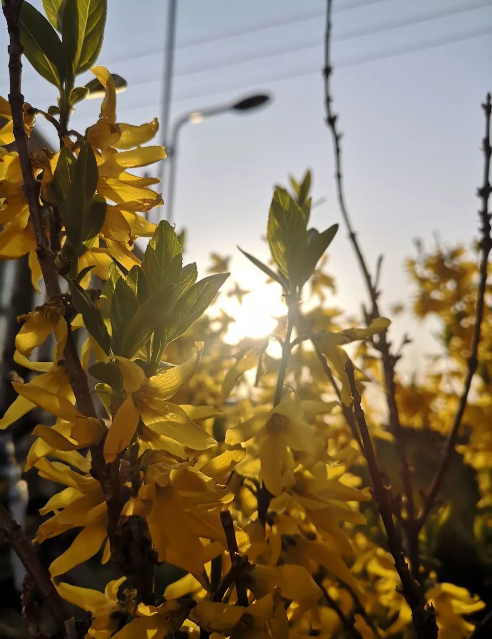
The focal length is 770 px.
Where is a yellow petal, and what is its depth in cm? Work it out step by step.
Position in the image: (174, 532)
Edge pixels: (156, 486), (193, 573)
Apparent size = √((193 − 156)² + (573 − 486)²) = 95 px
Physical size ≈ 2.6 cm
Distance = focal length × physical size ÷ apparent size = 770 × 2.6 ÷ 95 = 21.1 cm
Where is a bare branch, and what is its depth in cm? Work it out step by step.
Position in the image: (235, 564)
Edge pixels: (228, 510), (240, 605)
Apparent size = √((240 − 228)² + (605 − 510)²) = 96 px
Physical size ≈ 2.8 cm
Distance = focal length × physical size ÷ apparent size = 770 × 2.8 ÷ 96 = 22.5 cm
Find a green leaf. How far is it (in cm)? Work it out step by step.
Position in the image: (83, 200)
Edge pixels: (79, 254), (87, 141)
Apparent size = √((87 − 79)² + (254 − 141)²) = 113 px
Physical size ≈ 3.2 cm
Distance = focal length × physical size ÷ apparent size = 770 × 3.2 ÷ 113 = 21.8 cm
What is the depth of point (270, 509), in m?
0.276
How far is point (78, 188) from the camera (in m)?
0.218
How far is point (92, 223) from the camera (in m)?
0.224
